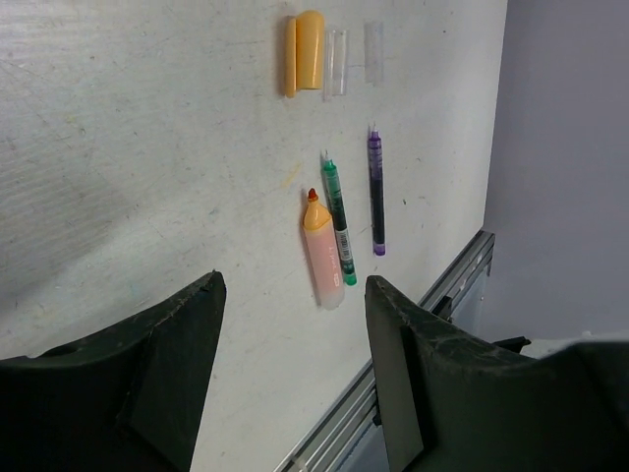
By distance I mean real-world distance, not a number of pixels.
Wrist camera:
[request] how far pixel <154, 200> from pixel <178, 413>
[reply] 10.9 centimeters
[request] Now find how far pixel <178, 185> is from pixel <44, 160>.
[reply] 5.8 centimeters
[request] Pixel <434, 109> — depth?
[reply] 39.1 centimeters
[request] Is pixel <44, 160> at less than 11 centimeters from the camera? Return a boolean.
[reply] False
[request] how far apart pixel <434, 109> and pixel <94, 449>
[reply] 40.2 centimeters
